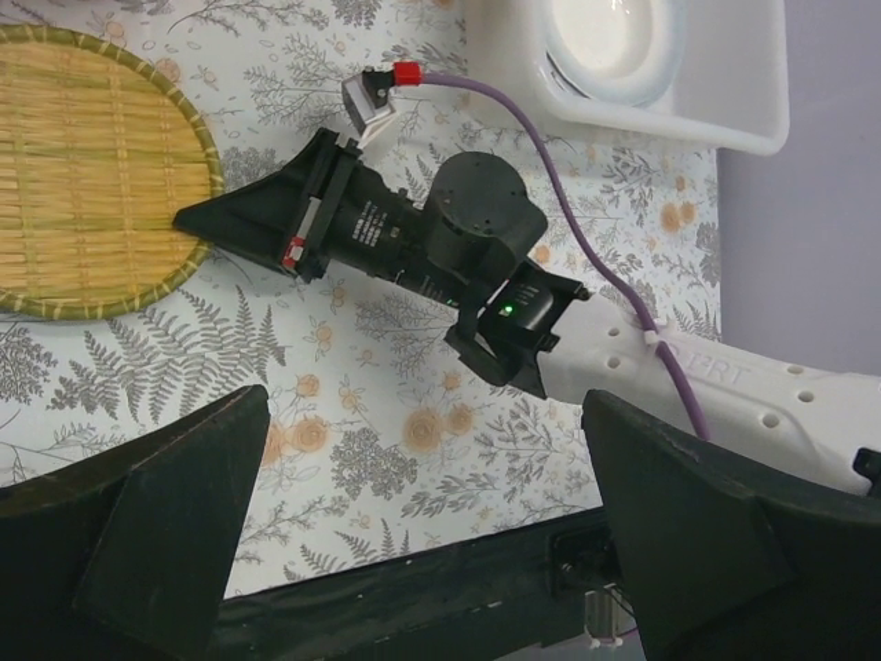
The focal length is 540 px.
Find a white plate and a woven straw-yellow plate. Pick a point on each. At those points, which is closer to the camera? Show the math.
White plate: pixel (616, 48), depth ≈ 52.6 cm
Woven straw-yellow plate: pixel (105, 148), depth ≈ 35.2 cm
Depths: 35.2 < 52.6
Closer to the camera: woven straw-yellow plate
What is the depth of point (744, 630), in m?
0.075
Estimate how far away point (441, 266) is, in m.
0.346
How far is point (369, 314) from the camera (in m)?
0.464
